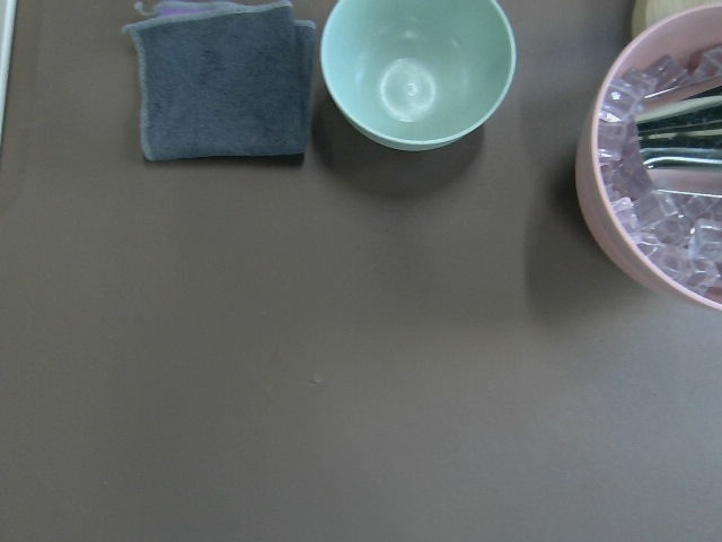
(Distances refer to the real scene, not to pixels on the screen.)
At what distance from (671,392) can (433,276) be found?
195mm

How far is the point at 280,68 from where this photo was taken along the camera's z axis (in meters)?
0.41

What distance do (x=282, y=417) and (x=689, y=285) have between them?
0.29m

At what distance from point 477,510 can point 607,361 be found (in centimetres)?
14.4

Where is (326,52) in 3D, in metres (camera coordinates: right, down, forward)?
(-0.025, -0.150, 0.361)

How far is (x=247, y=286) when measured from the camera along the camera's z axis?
389 mm

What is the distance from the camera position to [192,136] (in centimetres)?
39.6

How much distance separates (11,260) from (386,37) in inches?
12.89

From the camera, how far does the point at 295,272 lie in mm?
391

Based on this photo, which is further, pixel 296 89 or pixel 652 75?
pixel 296 89

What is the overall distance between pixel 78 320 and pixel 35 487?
0.12 meters

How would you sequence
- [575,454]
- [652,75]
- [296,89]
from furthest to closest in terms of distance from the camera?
[296,89], [575,454], [652,75]

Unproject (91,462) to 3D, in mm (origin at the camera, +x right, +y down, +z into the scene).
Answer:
(-191, 136, 368)

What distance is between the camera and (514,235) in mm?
399

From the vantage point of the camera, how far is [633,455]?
1.237ft

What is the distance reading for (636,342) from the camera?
38.9 centimetres

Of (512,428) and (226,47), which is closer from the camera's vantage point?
(512,428)

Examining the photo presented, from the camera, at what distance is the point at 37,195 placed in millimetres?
395

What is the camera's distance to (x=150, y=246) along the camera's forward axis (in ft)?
1.28

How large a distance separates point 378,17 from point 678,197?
24.5cm

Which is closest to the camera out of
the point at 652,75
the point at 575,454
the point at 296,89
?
the point at 652,75

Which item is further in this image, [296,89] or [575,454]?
[296,89]

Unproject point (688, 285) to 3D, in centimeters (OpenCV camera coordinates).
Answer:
(21.7, 1.0, 34.6)
